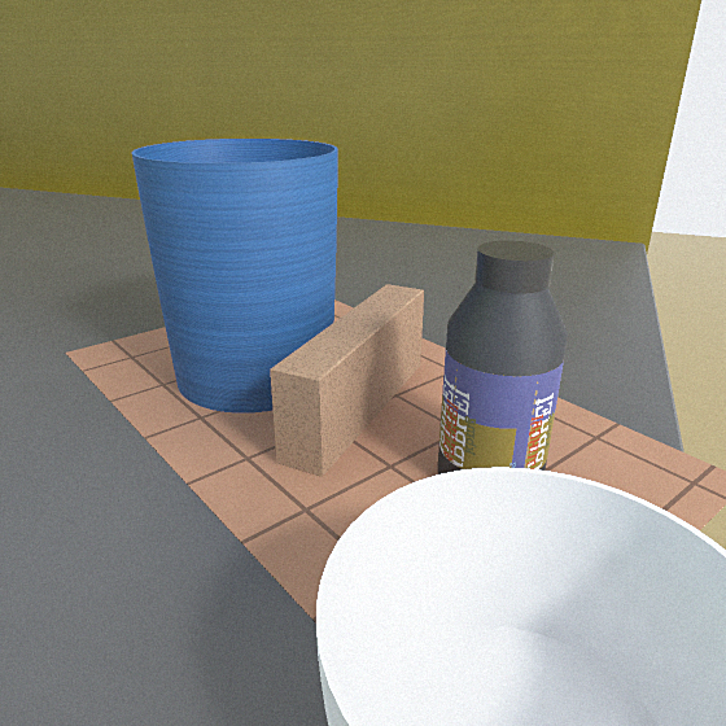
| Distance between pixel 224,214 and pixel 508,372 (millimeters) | 151 millimeters |
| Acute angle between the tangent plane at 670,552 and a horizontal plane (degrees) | 87° |
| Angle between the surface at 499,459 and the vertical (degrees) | 0° |
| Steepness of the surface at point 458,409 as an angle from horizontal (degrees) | 90° |
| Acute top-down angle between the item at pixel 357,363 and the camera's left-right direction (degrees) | 65° |
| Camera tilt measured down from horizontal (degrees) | 26° |
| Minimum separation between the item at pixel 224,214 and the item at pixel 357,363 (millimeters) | 14 millimeters |
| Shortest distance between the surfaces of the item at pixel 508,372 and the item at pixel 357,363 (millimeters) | 45 millimeters |
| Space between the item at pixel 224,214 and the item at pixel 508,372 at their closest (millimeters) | 88 millimeters |
